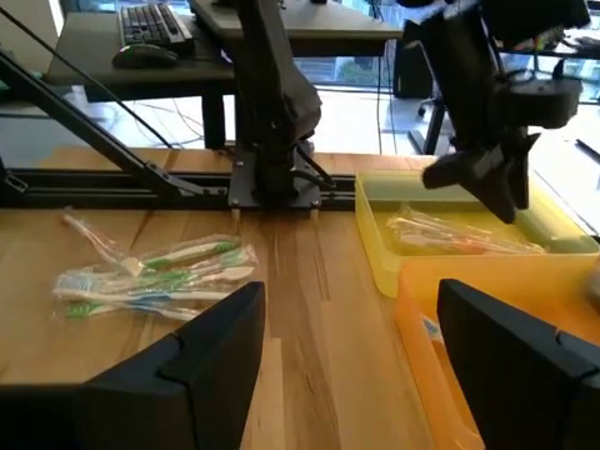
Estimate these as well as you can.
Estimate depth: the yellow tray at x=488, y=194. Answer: 0.382 metres
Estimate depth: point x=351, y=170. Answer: 0.666 metres
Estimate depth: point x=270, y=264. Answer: 0.478 metres
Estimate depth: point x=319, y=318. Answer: 0.416 metres
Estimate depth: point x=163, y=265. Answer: 0.451 metres
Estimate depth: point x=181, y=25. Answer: 1.016 metres
